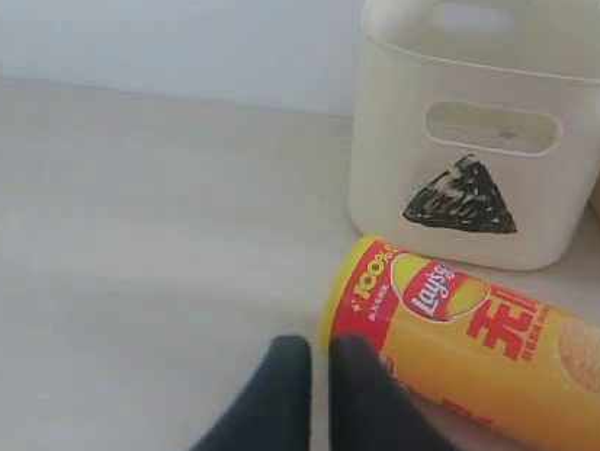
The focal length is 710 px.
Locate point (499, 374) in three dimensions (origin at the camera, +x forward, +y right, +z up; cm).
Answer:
(33.0, 9.2, -6.9)

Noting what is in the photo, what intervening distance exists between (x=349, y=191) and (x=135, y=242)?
0.156 m

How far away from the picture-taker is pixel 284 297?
1.487 ft

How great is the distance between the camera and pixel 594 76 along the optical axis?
52.4 cm

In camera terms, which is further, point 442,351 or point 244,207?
point 244,207

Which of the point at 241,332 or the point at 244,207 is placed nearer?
the point at 241,332

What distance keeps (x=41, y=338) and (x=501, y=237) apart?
0.294 metres

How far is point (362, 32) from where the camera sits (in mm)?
444

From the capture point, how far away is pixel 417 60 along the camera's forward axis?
0.410 meters

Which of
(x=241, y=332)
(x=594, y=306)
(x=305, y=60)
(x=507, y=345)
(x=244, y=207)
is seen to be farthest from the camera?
(x=305, y=60)

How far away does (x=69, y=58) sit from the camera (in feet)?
2.240

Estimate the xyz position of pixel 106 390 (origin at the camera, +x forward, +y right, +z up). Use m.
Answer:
(0.377, -0.100, -0.086)

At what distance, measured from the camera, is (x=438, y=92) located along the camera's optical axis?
417 millimetres

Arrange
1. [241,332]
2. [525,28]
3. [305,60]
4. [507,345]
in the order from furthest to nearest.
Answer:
[305,60], [525,28], [241,332], [507,345]

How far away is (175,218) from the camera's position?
1.703 ft

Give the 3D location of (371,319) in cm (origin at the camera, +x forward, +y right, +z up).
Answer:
(35.7, 3.6, -4.7)

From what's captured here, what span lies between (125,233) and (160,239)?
2.5cm

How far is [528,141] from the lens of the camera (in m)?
0.465

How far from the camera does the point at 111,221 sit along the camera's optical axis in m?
0.509

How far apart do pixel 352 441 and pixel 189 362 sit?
328mm

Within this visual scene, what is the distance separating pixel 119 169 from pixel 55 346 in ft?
0.665

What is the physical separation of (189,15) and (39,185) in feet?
0.697
